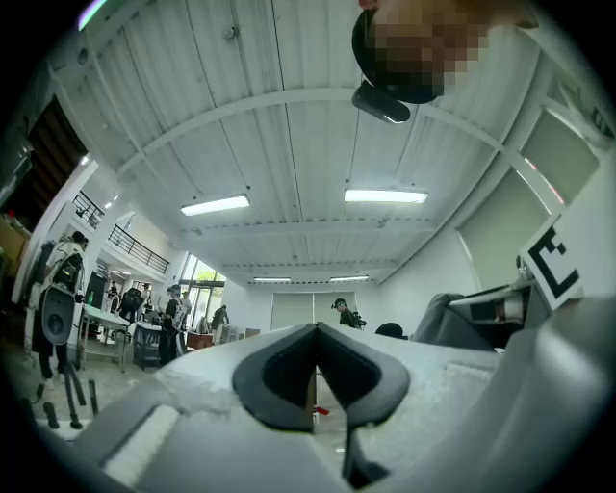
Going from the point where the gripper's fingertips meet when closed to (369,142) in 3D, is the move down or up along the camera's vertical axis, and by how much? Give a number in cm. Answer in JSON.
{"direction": "up", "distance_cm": 124.4}

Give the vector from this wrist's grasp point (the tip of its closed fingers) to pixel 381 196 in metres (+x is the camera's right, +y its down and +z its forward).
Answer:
(0.833, -0.703, 1.497)

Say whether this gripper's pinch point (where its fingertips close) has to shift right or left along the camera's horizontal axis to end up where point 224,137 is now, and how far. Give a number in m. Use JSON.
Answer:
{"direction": "left", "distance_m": 0.962}

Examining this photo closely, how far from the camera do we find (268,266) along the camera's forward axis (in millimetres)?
4093

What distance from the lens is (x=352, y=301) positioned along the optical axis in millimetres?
5109

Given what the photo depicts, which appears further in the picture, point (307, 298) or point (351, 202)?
point (307, 298)

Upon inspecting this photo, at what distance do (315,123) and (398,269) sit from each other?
4170 mm

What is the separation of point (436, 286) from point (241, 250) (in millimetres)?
4477

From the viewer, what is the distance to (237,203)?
5.569ft

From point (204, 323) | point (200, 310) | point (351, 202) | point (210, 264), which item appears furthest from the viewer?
point (200, 310)

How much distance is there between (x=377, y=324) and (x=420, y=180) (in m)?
4.635

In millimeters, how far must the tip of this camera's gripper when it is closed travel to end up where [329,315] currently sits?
5504

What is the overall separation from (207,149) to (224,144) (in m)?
0.247

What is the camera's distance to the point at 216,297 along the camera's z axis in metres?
5.336

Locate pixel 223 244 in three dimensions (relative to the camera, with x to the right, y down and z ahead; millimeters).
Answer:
(-2071, -143, 3076)

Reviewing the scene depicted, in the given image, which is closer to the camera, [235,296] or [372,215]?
[372,215]

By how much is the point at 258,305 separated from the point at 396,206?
5326 mm

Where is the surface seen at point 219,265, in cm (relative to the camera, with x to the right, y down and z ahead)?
(-278.2, 45.4, 391.8)

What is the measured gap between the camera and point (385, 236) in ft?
9.340

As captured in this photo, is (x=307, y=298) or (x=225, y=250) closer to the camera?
(x=225, y=250)

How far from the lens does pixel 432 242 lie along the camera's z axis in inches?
100.94

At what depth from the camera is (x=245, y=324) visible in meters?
4.750

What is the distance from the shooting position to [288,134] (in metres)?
1.259

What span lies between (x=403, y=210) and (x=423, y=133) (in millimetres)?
1303

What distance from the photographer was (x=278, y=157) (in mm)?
1485

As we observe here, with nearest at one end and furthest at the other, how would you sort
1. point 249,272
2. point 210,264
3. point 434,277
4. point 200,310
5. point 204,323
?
1. point 434,277
2. point 204,323
3. point 210,264
4. point 249,272
5. point 200,310

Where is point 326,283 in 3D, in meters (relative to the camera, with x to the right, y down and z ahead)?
(0.547, 1.276, 5.430)
